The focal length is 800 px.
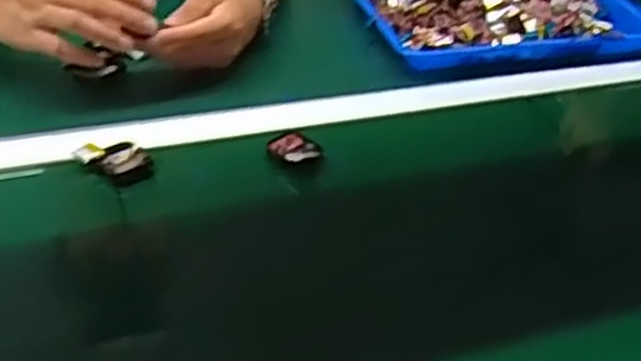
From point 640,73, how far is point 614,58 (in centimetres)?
3.4

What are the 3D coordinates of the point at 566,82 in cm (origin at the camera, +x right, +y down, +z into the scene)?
(27.7, -11.0, 89.0)

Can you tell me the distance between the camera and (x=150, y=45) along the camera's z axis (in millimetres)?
750

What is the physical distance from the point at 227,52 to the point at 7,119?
245 millimetres

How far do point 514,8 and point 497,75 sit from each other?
7.7cm

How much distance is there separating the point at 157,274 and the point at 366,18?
484 mm

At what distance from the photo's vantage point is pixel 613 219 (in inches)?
59.45

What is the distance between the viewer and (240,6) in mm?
805

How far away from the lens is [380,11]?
2.978 feet

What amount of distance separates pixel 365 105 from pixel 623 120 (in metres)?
0.751

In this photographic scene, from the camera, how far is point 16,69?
859mm

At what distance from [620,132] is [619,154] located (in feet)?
0.176

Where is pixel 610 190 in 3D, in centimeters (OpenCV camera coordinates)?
(55.3, 1.8, 148.6)

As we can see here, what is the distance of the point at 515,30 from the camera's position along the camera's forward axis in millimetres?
878

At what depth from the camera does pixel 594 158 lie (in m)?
1.418

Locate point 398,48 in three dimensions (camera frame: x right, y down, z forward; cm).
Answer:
(8.3, -13.8, 85.5)

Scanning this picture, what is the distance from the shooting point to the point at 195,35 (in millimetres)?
768

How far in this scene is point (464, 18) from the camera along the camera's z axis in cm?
89.0
